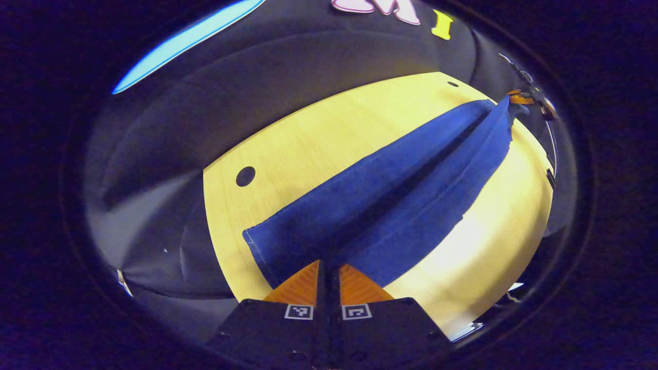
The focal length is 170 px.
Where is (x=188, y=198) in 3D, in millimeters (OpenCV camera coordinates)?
(-407, 33, 350)

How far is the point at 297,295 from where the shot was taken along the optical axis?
3.15 inches

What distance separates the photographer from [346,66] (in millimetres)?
273

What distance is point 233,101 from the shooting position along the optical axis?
240 mm

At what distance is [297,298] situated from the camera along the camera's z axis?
7.6 centimetres

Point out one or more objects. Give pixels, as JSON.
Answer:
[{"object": "jeans", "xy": [391, 190]}]

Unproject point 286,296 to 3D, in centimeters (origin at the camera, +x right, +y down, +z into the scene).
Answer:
(-2.6, 7.5, 7.7)

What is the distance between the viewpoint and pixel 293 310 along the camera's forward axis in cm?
5.9

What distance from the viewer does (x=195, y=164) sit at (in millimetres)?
309

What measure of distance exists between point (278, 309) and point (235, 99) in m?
0.359

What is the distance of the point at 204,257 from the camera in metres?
0.312

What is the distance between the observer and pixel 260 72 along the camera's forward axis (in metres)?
0.213

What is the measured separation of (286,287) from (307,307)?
0.105 feet
